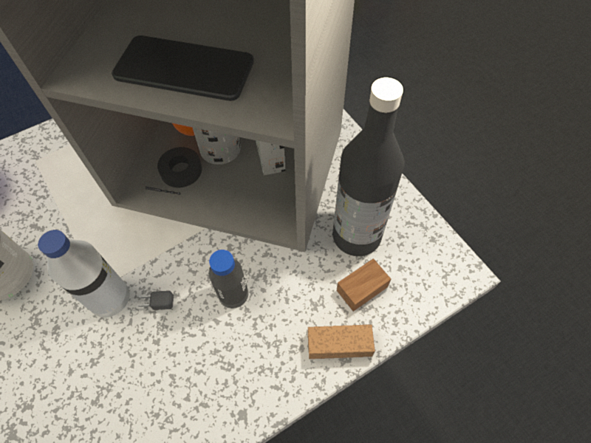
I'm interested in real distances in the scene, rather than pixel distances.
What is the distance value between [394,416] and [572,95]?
166.0 centimetres

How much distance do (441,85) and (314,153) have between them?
5.995ft

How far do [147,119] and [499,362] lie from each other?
1355 mm

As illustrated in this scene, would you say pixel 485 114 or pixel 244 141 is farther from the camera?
pixel 485 114

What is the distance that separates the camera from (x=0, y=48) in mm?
2352

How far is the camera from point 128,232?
0.726m

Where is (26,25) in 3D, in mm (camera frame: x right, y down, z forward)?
(-281, -205, 487)

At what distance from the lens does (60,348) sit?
638 millimetres

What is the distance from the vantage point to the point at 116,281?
2.055 feet

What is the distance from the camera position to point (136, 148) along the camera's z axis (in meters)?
0.761

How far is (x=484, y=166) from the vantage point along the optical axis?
1939 mm

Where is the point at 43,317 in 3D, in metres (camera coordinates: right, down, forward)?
(-0.356, 0.136, 0.660)

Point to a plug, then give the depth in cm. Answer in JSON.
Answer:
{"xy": [159, 300], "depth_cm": 65.1}

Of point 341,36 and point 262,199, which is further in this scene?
point 262,199

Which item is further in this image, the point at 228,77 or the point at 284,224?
the point at 284,224

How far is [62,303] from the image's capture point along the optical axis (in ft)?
2.201

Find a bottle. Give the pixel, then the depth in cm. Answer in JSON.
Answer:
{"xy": [83, 274], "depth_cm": 55.4}

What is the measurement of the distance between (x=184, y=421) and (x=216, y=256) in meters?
0.214

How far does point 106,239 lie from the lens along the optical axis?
2.365ft
